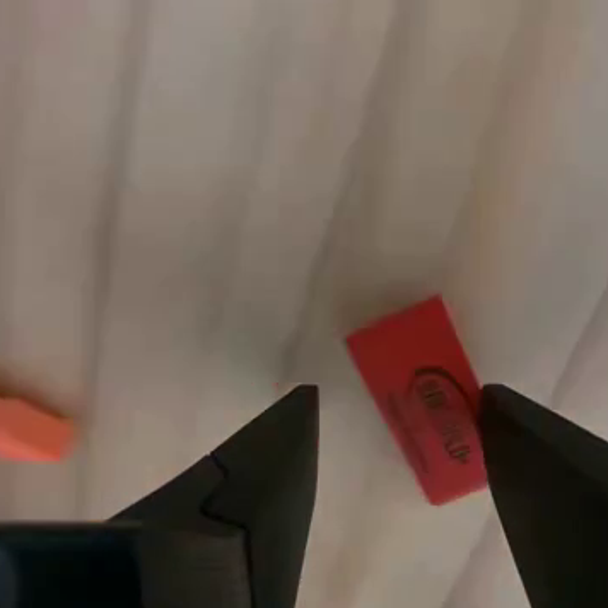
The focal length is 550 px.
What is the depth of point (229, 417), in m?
0.119
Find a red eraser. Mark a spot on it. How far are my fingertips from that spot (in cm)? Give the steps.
Where the fingertips would meet: at (411, 407), depth ~ 10.9 cm
Red eraser: at (407, 352), depth ~ 11.0 cm
Ahead = object depth - fingertip depth = 11.0 - 10.9 = 0.1 cm
Right of the fingertips ~ -0.1 cm
Down from the fingertips ~ -1.1 cm
Straight-line distance = sqrt(ahead**2 + right**2 + down**2) = sqrt(0.1**2 + (-0.1)**2 + (-1.1)**2) = 1.1 cm
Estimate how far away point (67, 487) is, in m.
0.123
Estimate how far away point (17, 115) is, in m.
0.095
